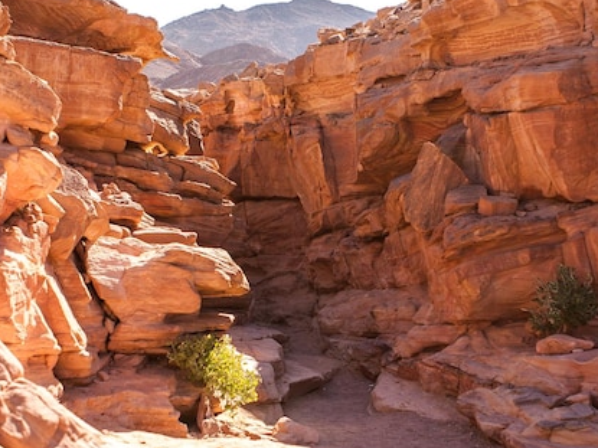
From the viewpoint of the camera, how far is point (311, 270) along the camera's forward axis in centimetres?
3609

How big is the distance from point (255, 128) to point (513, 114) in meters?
18.3

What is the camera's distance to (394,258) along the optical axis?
1220 inches

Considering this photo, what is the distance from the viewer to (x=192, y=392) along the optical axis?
18585 mm

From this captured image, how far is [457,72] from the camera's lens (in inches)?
1105

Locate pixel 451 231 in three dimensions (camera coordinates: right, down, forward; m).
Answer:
(5.79, 0.27, 24.13)

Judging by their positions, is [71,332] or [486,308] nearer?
[71,332]

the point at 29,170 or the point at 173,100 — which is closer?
the point at 29,170

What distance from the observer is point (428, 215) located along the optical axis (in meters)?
26.5

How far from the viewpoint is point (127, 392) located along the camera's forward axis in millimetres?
17335

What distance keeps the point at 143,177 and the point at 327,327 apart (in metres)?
11.7

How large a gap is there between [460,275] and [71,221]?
1409 cm

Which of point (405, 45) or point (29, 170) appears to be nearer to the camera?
point (29, 170)

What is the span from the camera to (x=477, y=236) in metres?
23.3

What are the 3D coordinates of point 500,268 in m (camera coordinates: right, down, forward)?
(7.39, 1.64, 23.28)

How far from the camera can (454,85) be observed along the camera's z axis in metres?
28.0

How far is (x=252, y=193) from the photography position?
131ft

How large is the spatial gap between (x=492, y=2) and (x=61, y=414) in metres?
25.0

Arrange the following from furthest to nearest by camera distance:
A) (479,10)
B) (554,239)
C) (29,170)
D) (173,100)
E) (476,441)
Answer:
(173,100) → (479,10) → (554,239) → (476,441) → (29,170)

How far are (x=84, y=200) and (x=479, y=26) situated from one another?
60.3 ft

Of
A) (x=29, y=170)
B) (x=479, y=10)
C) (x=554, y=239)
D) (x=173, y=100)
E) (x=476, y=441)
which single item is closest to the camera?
(x=29, y=170)

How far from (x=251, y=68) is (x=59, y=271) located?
27176 millimetres

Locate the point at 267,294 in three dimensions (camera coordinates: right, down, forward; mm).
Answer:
(-1846, 4114, 36964)
